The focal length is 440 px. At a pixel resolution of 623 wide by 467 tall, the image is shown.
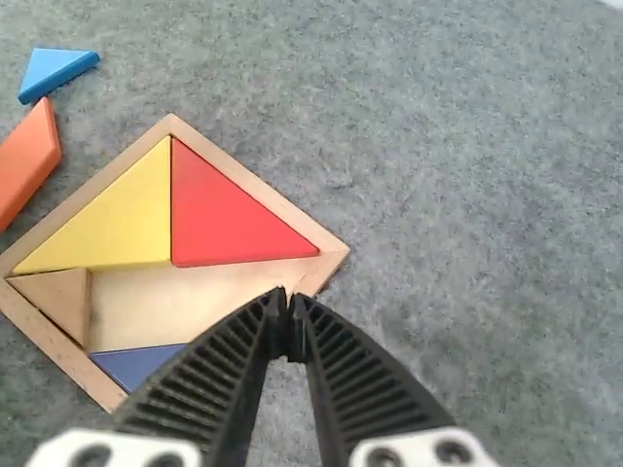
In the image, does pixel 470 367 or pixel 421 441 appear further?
pixel 470 367

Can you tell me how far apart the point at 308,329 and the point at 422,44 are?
0.229 meters

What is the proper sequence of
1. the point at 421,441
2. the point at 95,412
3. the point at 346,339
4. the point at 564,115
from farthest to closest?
the point at 564,115 > the point at 95,412 > the point at 346,339 > the point at 421,441

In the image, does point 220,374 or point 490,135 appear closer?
point 220,374

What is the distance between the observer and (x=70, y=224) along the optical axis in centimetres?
20.6

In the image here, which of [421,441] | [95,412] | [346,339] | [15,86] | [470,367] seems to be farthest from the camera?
[15,86]

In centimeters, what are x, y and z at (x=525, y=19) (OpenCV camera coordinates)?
(13.6, -14.3, 29.3)

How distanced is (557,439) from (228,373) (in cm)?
17.4

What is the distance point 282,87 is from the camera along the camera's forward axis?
10.10 inches

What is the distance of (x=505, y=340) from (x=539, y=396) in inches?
1.12

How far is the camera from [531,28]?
291mm

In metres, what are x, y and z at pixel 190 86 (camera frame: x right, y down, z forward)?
(-0.075, -0.084, 0.251)

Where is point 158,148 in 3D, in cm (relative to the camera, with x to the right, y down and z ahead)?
(-8.4, -4.4, 22.6)

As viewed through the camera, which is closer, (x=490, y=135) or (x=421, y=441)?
(x=421, y=441)

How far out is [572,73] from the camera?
0.280m

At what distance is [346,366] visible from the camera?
9.9 centimetres

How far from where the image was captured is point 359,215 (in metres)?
0.231

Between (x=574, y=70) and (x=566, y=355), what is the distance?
182mm

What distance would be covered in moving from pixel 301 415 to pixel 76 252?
0.126m

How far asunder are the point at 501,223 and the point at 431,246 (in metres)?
0.043

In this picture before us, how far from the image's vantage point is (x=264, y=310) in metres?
0.121

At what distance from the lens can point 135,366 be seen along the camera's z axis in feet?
0.624

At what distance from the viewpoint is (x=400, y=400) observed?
0.088 m
